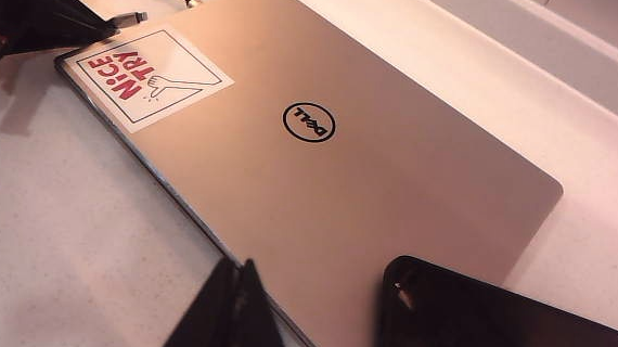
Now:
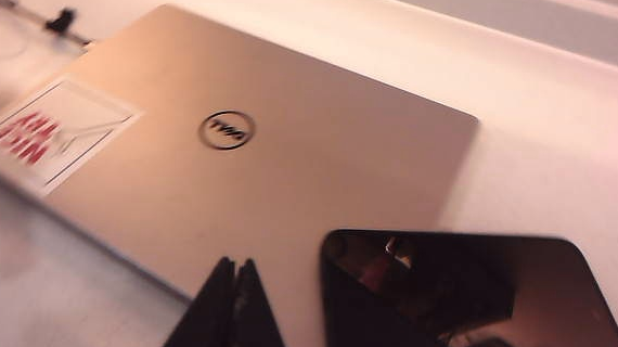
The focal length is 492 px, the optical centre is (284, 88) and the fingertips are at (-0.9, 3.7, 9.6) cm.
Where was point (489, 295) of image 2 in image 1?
out of view
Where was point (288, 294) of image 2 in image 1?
[344, 304]
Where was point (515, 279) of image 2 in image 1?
out of view
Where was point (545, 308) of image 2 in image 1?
out of view
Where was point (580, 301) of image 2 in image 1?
out of view
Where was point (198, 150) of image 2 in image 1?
[279, 133]
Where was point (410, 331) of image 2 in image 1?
out of view
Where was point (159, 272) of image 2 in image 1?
[221, 239]
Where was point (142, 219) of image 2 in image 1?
[215, 183]
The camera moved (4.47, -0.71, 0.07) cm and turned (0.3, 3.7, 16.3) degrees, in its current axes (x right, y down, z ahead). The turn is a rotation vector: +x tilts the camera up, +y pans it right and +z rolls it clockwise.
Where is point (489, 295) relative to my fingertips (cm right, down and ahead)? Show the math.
Match in image 1: out of view, so can't triangulate
Depth by eye ≈ 27.4 cm
Right of the camera = (x - centre x) · depth / focal length = (489 - 284) · 27.4 / 492 = 11.4 cm
Down from the camera = (y - centre y) · depth / focal length = (295 - 88) · 27.4 / 492 = 11.5 cm
Offset = (right, down, depth) - fingertips = (11.4, 11.5, 27.4) - (-0.9, 3.7, 9.6) = (12.3, 7.8, 17.8) cm
Would the fingertips close on that exact spot? no
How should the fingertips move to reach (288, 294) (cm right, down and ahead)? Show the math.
Match in image 1: (344, 304)
Lens distortion: small
Without the rotation = (344, 304) rotated by (-0.3, -3.7, -16.3) degrees = (370, 284)
Shift in x = 370 - 288 = 82 px
Pixels from centre = 370 - 284 = 86 px
Depth = (focal length · move right - pixels from centre · move ahead) / shift = (492 · 4.47 - 86 · 0.07) / 82 = (2199.24 - 6.02) / 82 = 2193.22 / 82 = 26.7 cm
Right of the camera = (x - centre x) · depth / focal length = (288 - 284) · 26.7 / 492 = 0.2 cm
Down from the camera = (y - centre y) · depth / focal length = (294 - 88) · 26.7 / 492 = 11.2 cm
Offset = (right, down, depth) - fingertips = (0.2, 11.2, 26.7) - (-0.9, 3.7, 9.6) = (1.1, 7.5, 17.1) cm
Would the fingertips close on that exact spot? no
